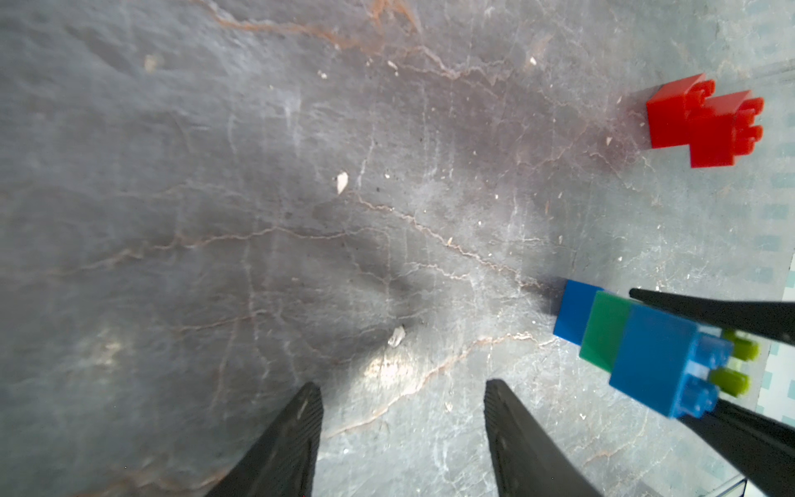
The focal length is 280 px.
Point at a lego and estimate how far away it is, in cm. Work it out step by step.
Pixel: (658, 373)
Endpoints: (655, 410), (685, 319)
Span in pixels = sqrt((685 - 655)^2 + (410 - 319)^2) = 96 px
Physical span: about 3.4 cm
Distance from the camera = focal length * physical span / span in pixels = 280 * 3.4 / 96 = 9.9 cm
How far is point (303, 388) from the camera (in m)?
0.090
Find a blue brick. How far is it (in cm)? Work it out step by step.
Pixel: (578, 294)
Endpoints: (564, 339), (585, 283)
Span in pixels = sqrt((585 - 564)^2 + (339 - 283)^2) = 60 px
Physical span: about 3.2 cm
Distance from the camera = focal length * physical span / span in pixels = 280 * 3.2 / 60 = 14.9 cm
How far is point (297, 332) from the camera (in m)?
0.092
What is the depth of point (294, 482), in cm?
7.3
